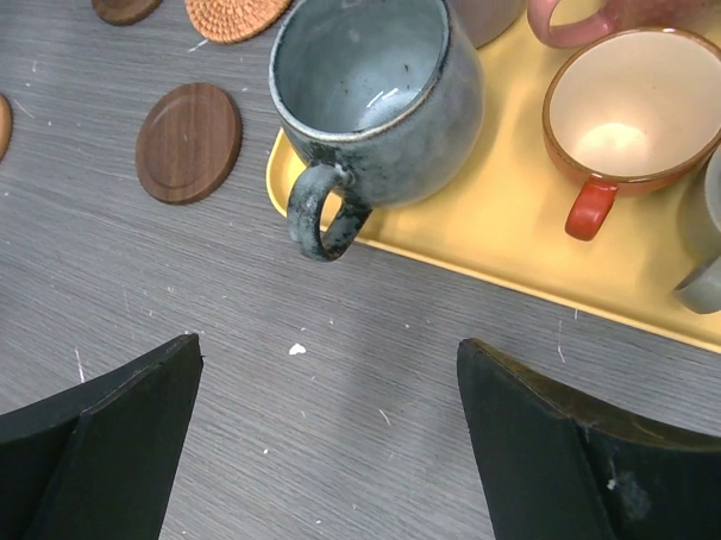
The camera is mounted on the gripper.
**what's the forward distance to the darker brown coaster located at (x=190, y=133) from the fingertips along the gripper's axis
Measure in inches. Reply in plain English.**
Along the tool axis, the darker brown coaster located at (x=190, y=133) sits beyond the tool tip by 8.4 inches.

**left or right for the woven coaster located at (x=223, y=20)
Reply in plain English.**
To bring the tool in line with the woven coaster located at (x=223, y=20), nudge it left.

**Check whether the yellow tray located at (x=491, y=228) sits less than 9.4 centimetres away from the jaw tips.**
No

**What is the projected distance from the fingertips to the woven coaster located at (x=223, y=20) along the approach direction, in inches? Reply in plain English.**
Ignoring sideways offset, the woven coaster located at (x=223, y=20) is ahead of the fingertips along the gripper's axis by 11.0 inches.

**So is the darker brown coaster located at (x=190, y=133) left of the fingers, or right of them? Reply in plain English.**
Horizontally, the darker brown coaster located at (x=190, y=133) is offset from the gripper to the left.

